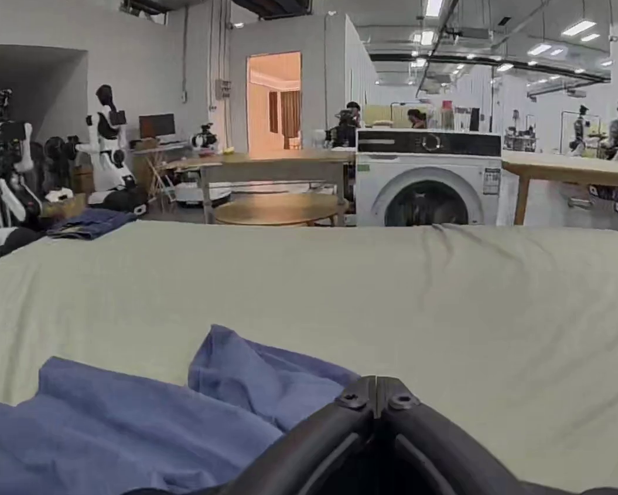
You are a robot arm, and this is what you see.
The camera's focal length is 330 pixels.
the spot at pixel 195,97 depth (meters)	5.6
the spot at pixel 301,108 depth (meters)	6.0
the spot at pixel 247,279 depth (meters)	0.6
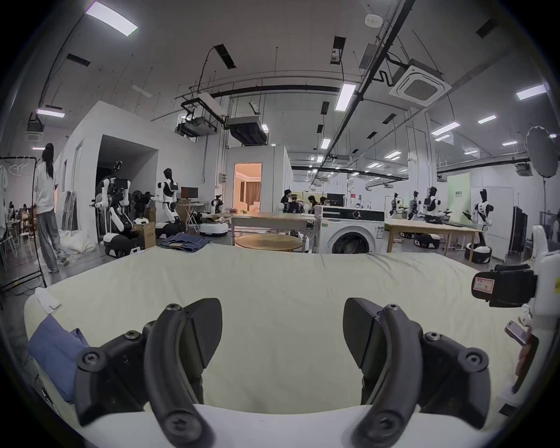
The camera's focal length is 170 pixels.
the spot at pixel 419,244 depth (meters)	3.2
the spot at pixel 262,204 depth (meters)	6.4
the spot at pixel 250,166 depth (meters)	6.7
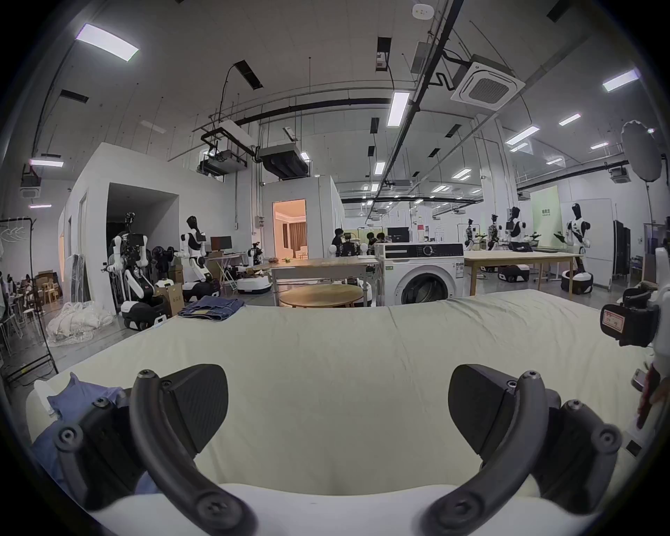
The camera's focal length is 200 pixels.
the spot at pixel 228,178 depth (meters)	5.4
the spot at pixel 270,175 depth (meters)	6.3
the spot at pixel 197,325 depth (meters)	0.6
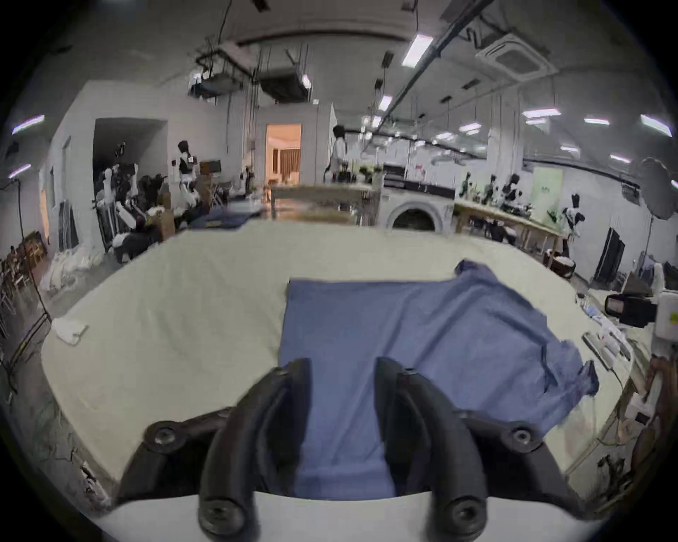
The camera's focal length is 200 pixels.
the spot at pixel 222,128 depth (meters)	4.2
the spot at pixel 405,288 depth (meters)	0.5
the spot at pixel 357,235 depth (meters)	0.9
